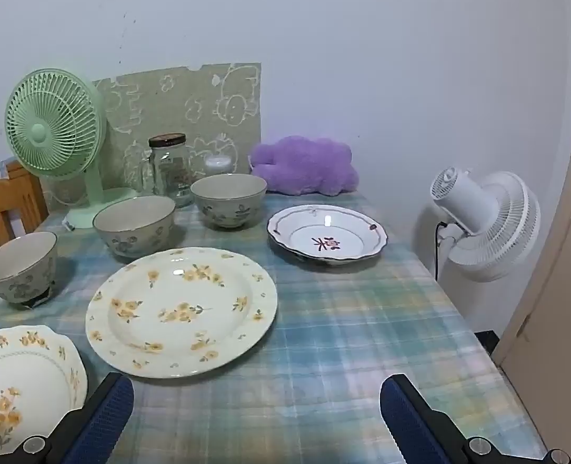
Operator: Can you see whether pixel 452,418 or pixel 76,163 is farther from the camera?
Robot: It's pixel 76,163.
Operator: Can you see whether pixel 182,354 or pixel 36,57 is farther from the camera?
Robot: Pixel 36,57 is the farther one.
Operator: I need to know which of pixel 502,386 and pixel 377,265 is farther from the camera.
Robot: Pixel 377,265, it's more distant.
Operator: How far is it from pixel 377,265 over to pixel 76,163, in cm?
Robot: Close to 52.5 cm.
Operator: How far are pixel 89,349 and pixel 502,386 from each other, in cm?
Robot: It's about 44.9 cm.
